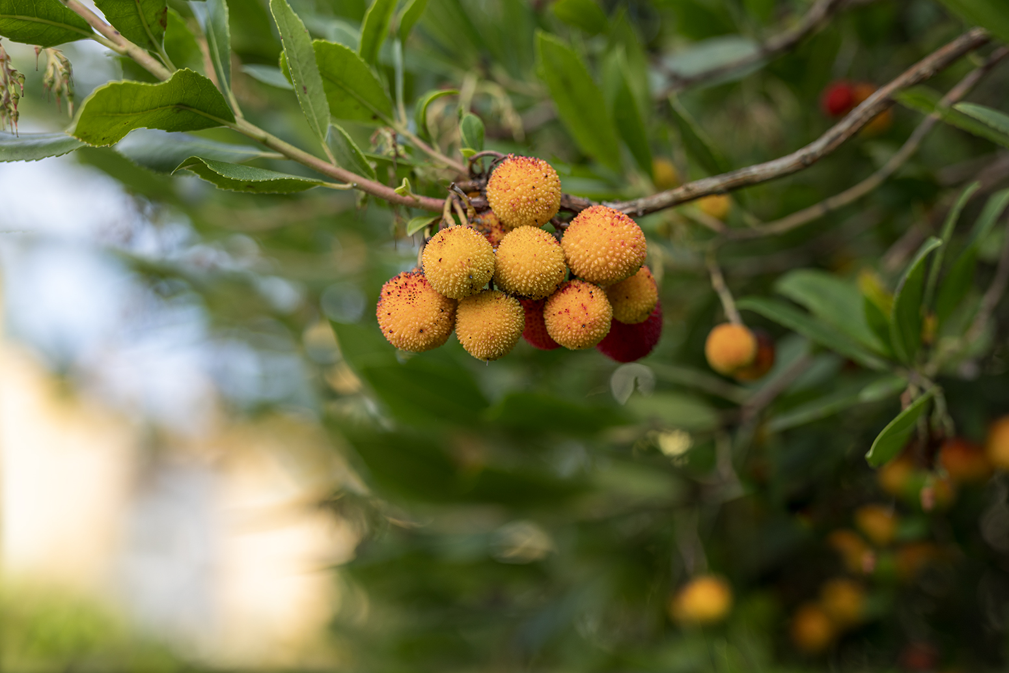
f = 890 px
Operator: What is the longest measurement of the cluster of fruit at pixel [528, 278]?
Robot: It comes to about 60 mm.
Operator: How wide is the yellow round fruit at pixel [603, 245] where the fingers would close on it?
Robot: Looks like 18 mm.
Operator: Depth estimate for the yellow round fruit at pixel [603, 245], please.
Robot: I'd say 194 mm.
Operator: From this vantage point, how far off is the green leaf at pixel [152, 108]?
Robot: 193 mm from the camera.
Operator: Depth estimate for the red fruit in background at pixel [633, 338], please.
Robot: Estimated at 231 mm.
